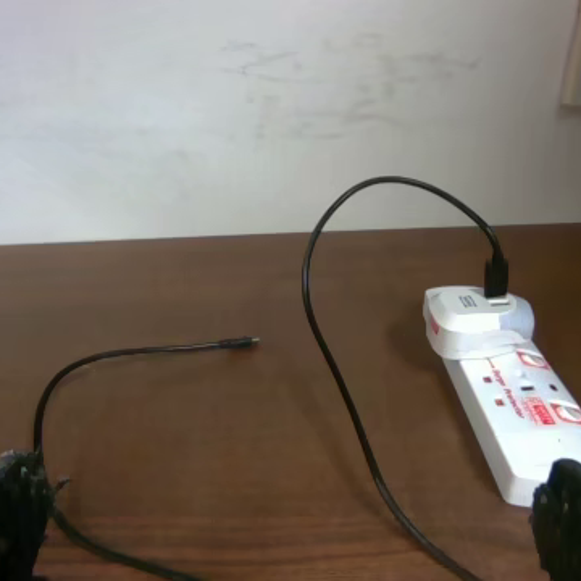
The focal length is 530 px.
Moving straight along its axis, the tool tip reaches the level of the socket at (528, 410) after 19 centimetres.
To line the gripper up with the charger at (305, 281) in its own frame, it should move 1 centimetre to the right and 11 centimetres down.
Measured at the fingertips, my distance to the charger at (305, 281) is 36 centimetres.
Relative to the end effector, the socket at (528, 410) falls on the right.
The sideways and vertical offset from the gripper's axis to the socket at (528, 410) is 14 centimetres right and 13 centimetres down.
